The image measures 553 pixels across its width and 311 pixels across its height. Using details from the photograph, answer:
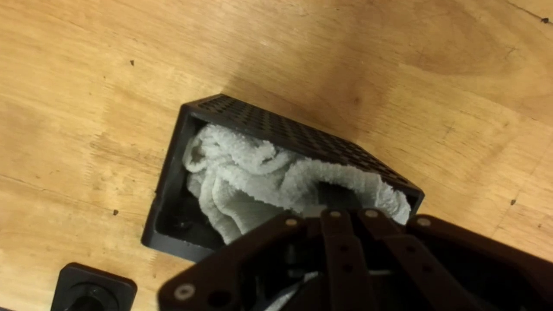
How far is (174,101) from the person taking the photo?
28.3cm

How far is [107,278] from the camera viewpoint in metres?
0.322

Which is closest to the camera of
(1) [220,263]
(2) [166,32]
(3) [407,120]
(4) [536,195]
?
(1) [220,263]

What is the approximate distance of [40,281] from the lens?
0.330 m

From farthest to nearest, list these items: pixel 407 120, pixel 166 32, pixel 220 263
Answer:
pixel 407 120 > pixel 166 32 > pixel 220 263

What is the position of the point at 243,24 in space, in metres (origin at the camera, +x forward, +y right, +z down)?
(0.267, -0.029, -0.112)

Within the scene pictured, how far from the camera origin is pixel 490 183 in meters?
0.312

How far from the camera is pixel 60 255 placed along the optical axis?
322 mm

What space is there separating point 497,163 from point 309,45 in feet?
0.704

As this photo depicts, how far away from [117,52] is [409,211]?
259mm

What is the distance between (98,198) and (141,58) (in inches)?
5.55

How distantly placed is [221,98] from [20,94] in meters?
0.183

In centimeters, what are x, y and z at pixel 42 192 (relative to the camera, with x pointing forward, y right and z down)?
(30.3, -22.6, 3.4)

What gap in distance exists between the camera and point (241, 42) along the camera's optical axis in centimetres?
27.1

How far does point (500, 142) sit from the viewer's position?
0.301m

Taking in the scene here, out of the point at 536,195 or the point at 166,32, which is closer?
the point at 166,32

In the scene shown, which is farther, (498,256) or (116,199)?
(116,199)

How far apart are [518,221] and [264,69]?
0.298 metres

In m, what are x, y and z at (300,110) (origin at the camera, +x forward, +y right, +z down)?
(0.288, 0.021, -0.043)

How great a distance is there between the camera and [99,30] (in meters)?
0.265

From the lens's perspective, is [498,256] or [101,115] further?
[101,115]

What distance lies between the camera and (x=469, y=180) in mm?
311

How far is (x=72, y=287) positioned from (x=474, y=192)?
413 millimetres
